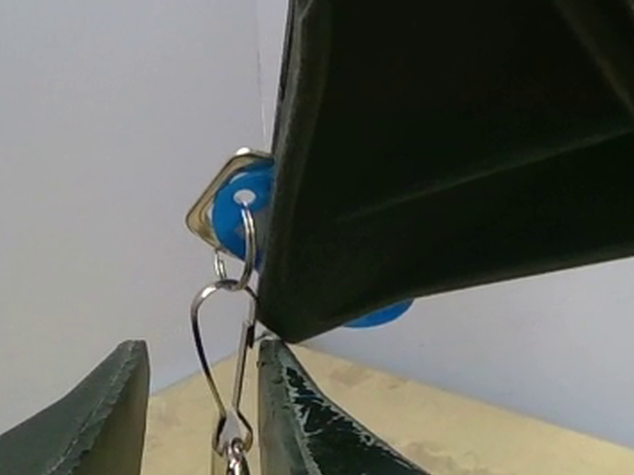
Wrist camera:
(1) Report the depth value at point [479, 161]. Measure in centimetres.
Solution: 11.1 cm
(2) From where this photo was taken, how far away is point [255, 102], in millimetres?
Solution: 888 mm
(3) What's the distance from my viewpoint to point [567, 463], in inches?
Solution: 25.2 in
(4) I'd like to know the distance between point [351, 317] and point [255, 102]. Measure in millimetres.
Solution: 777 mm
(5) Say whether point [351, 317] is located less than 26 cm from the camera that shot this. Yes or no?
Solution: yes
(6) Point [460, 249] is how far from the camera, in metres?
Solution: 0.126 m
